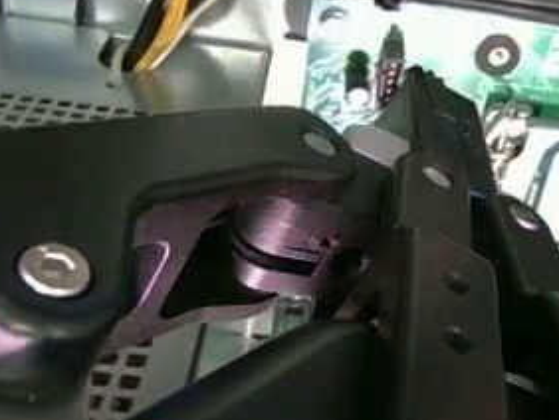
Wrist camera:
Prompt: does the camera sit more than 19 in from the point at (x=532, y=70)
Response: No

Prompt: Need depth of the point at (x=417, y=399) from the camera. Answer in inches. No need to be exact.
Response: That's 3 in.

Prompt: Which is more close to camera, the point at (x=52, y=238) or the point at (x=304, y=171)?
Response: Should be the point at (x=52, y=238).

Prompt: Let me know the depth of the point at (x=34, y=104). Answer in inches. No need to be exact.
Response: It's about 7 in away.

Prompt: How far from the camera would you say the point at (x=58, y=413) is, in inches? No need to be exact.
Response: Estimated at 3 in.

